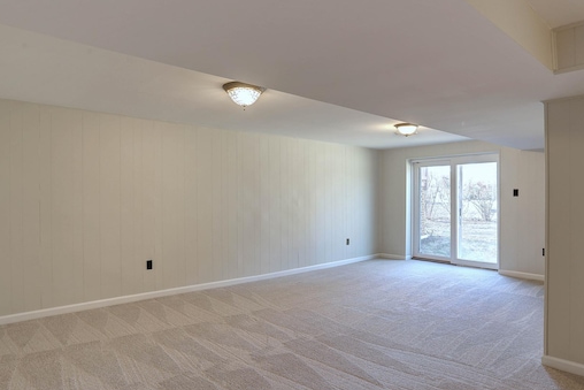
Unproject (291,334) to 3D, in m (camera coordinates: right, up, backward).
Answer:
(-0.01, -1.31, -3.52)

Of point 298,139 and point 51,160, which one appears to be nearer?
point 51,160

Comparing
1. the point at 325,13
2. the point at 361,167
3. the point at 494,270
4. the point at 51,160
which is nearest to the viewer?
the point at 325,13

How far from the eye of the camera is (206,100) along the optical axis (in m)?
3.92

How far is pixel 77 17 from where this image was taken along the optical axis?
1.54 metres

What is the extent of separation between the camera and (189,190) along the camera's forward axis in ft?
17.1

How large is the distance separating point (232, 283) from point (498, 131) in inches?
158

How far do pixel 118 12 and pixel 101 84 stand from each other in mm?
2149

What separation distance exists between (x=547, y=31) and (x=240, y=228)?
446cm

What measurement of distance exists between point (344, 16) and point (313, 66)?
1.89 ft

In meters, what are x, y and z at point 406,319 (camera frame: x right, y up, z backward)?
(1.20, -1.30, -3.93)

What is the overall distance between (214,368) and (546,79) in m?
3.00

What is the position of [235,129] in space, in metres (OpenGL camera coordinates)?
(-0.84, 0.97, -5.57)

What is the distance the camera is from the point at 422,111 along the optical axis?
324cm

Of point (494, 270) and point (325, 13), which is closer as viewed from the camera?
point (325, 13)

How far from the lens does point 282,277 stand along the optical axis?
6.05 m

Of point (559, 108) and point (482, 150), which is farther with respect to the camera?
point (482, 150)

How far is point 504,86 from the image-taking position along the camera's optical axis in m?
2.53

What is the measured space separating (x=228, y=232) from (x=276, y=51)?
400cm

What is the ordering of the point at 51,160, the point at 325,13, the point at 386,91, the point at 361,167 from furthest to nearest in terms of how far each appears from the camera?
the point at 361,167 → the point at 51,160 → the point at 386,91 → the point at 325,13

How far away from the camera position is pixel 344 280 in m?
5.83

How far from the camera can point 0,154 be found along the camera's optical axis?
3866 millimetres

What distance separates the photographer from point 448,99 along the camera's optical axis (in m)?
2.86
